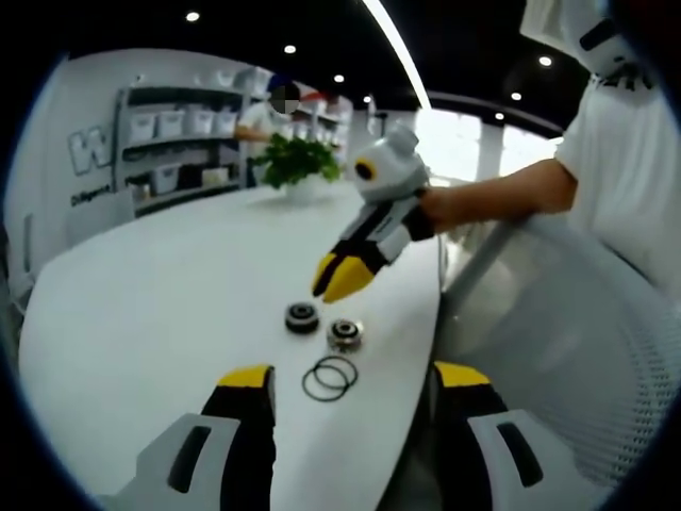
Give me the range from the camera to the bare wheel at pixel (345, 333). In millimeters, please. 239
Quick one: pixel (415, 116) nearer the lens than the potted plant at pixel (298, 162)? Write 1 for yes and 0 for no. 0
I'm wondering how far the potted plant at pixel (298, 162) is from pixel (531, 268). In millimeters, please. 829
